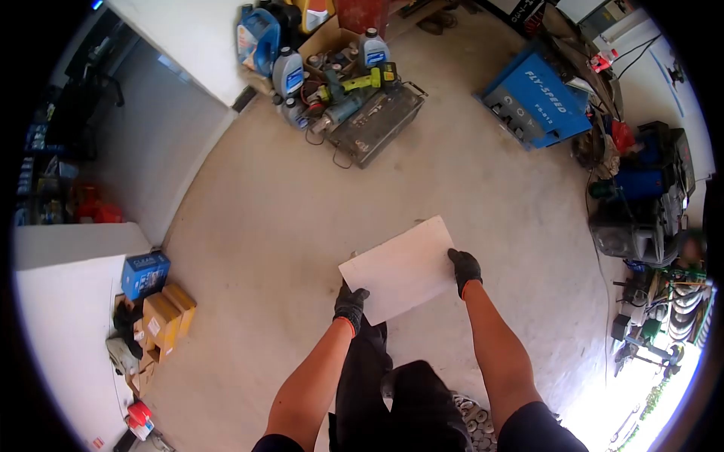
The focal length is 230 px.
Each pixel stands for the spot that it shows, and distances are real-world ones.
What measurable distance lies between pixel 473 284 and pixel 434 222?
19.5 centimetres

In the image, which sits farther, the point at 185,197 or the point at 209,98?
the point at 185,197

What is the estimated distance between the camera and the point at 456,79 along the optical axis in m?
0.972

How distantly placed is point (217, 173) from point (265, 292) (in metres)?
0.668

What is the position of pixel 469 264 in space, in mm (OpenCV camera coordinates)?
(238, 78, 511)

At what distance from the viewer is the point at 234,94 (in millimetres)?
862

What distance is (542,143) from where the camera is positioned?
957mm

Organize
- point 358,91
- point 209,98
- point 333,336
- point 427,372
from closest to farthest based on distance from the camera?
point 333,336 → point 427,372 → point 358,91 → point 209,98

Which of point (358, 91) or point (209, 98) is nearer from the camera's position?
point (358, 91)

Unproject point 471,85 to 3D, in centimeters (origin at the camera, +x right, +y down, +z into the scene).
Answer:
(56.0, -79.7, 98.8)

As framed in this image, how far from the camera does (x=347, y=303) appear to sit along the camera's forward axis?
1.664ft

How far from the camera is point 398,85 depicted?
831 millimetres

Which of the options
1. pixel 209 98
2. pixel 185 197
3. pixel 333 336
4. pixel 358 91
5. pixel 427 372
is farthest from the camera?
pixel 185 197

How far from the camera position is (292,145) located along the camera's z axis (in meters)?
1.005

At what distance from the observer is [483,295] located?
44.8cm

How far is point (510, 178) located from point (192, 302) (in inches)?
75.04

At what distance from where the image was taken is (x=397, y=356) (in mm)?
1072

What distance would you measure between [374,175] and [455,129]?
0.503 m

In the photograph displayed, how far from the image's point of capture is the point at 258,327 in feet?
3.217

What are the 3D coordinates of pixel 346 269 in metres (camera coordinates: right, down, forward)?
(-0.058, 0.099, 0.594)

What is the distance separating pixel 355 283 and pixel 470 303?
0.288 metres

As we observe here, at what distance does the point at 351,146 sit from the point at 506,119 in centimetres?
89.2

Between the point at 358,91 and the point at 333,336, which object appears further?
the point at 358,91
